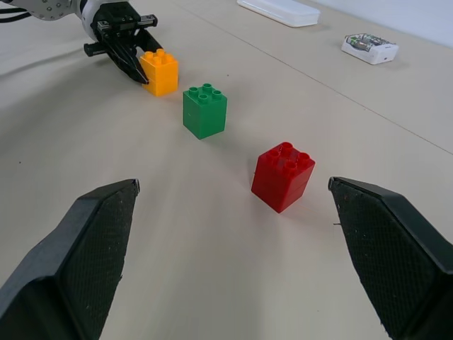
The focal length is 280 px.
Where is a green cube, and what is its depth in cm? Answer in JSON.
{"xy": [203, 103], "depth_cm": 25.0}
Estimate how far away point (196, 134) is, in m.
0.272
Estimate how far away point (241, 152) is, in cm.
26.3
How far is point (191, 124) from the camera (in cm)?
27.2
